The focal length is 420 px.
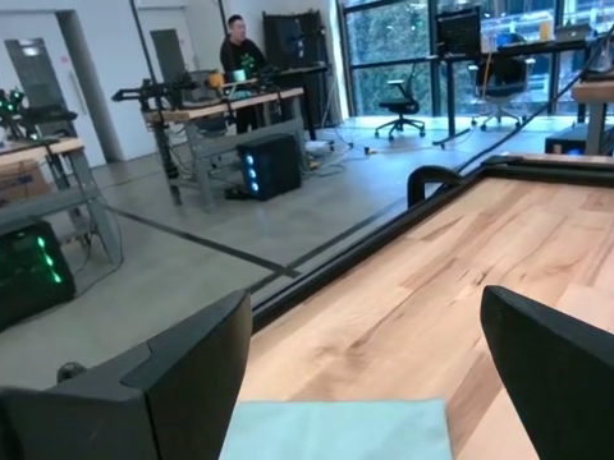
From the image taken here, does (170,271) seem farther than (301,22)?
No

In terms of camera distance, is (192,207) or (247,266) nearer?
(247,266)

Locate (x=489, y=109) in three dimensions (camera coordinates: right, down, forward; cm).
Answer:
(211.1, -139.8, 469.5)

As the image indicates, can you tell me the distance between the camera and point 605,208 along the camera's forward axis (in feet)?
1.901

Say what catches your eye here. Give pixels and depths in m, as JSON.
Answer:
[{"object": "person", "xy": [238, 47], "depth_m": 4.246}]

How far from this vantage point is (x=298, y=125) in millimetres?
3728

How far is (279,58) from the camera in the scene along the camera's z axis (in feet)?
15.732

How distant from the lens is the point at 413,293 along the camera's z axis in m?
0.456

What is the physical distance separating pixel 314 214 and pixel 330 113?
2888 mm

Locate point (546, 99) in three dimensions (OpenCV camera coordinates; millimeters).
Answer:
(2576, -1408, 4313)

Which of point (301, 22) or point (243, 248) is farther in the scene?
point (301, 22)

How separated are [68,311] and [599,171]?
2.511 meters

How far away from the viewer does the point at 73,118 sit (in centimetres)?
284.5

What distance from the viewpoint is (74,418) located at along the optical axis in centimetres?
4.6

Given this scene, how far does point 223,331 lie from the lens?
85mm

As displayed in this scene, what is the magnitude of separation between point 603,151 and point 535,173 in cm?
129.8

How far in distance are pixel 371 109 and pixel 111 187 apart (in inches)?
131.81

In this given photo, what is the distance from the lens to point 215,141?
3.482 metres
